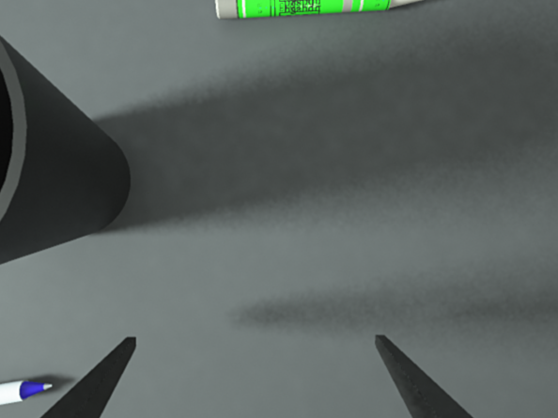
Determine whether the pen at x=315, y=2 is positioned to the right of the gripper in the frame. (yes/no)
yes
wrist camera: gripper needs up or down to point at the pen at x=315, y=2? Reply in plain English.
Nudge it up.
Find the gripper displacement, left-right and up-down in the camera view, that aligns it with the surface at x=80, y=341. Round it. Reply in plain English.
9 cm left and 1 cm down.
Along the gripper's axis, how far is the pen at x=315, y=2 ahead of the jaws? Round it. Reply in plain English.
4 cm more.
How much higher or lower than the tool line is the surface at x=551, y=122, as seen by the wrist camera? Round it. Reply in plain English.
Move 9 cm up.
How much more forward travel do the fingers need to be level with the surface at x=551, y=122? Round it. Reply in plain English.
About 4 cm, forward only.
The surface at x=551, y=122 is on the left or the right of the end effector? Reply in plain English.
Should be right.
